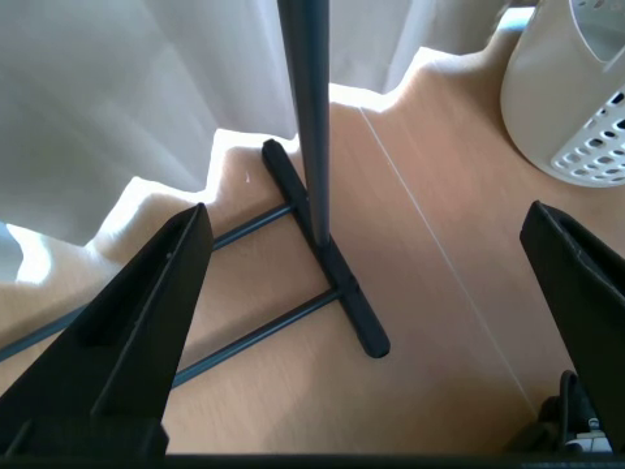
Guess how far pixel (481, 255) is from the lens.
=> 720 mm
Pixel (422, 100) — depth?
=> 797 mm
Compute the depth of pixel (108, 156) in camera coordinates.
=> 620 mm
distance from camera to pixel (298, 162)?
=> 770 mm
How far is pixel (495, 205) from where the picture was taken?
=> 741 mm
